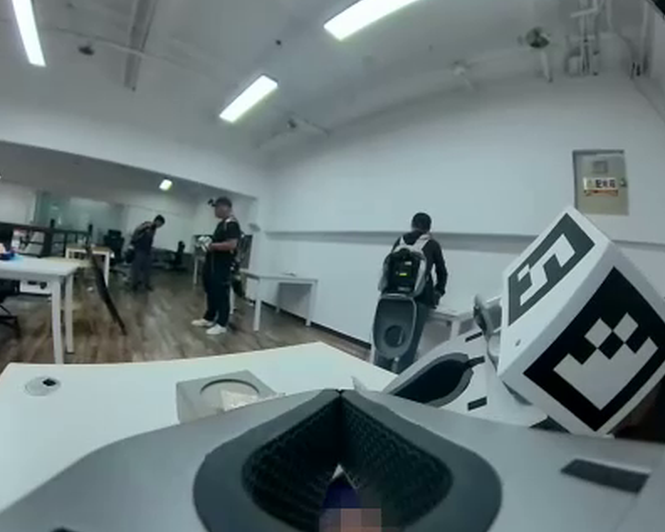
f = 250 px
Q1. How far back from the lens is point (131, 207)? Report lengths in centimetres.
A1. Around 458.0 centimetres

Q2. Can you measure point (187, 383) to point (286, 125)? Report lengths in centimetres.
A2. Around 420.0 centimetres

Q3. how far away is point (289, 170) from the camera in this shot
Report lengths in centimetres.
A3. Around 420.1 centimetres

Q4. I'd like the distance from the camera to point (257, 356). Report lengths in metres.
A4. Around 0.604 metres

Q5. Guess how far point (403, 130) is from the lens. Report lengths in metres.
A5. Around 2.715 metres

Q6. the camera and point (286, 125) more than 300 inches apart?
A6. Nope

